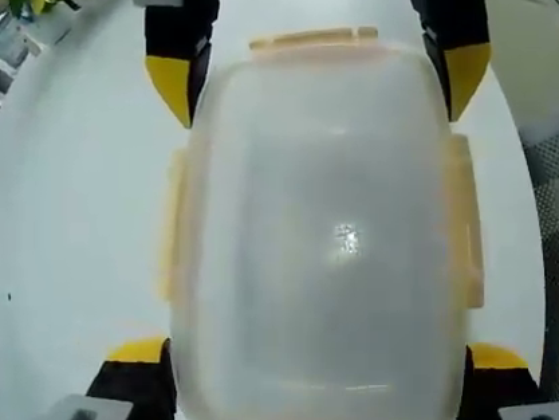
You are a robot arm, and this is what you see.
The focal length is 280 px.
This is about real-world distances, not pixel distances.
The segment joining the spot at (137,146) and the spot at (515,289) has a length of 30.7 cm.
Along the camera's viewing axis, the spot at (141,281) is 19.2 cm out.
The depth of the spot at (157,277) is 18.8 cm.
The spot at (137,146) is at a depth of 22.8 cm.
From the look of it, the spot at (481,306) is 12.7 cm from the camera.
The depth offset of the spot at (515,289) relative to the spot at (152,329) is -5.8 cm.
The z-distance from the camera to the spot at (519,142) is 14.2 cm.
